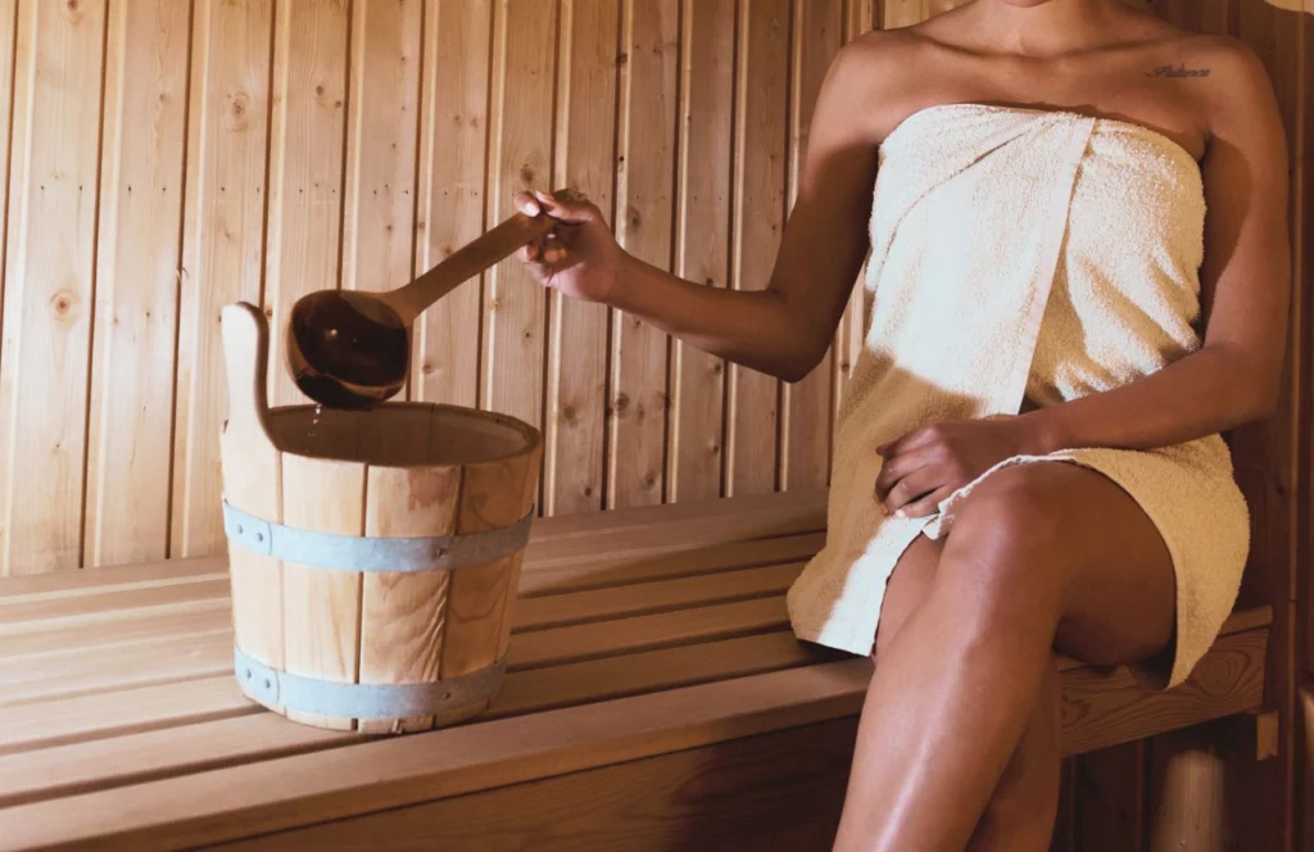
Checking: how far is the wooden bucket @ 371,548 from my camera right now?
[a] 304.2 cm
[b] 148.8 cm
[b] 148.8 cm
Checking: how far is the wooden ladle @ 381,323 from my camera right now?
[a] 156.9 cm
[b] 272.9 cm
[a] 156.9 cm
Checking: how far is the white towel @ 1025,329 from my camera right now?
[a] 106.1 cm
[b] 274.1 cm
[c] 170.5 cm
[c] 170.5 cm
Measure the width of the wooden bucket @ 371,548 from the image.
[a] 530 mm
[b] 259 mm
[b] 259 mm
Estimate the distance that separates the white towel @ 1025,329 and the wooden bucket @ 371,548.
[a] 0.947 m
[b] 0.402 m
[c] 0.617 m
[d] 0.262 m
[c] 0.617 m
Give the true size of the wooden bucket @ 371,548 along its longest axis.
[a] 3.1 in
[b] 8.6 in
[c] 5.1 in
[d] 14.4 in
[d] 14.4 in
